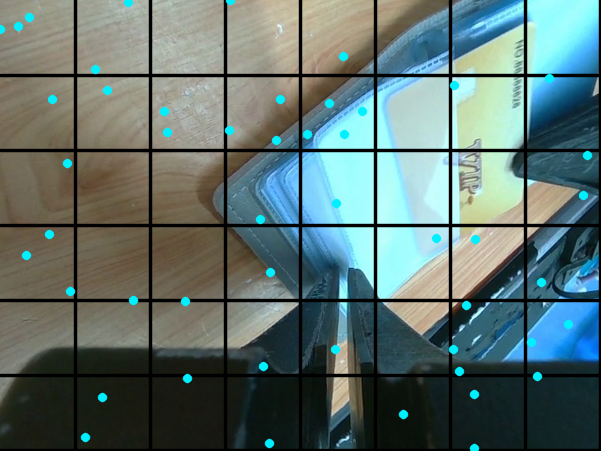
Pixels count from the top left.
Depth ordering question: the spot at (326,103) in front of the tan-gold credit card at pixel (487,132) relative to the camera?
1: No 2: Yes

2: Yes

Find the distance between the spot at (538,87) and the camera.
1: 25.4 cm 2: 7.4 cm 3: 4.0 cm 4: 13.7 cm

4: 13.7 cm

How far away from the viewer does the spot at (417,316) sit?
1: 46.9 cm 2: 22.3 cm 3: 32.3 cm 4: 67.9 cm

2: 22.3 cm

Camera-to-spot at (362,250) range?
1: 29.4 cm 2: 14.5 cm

2: 14.5 cm

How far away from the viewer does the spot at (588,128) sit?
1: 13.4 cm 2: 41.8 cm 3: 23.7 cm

1: 13.4 cm

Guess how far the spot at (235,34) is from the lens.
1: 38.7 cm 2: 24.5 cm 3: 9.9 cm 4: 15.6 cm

3: 9.9 cm

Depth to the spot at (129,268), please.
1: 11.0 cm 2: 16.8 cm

1: 11.0 cm

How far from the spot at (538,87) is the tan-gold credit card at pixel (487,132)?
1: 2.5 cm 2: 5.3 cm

1: 2.5 cm

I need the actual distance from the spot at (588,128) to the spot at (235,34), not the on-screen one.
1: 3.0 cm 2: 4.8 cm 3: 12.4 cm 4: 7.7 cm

3: 12.4 cm

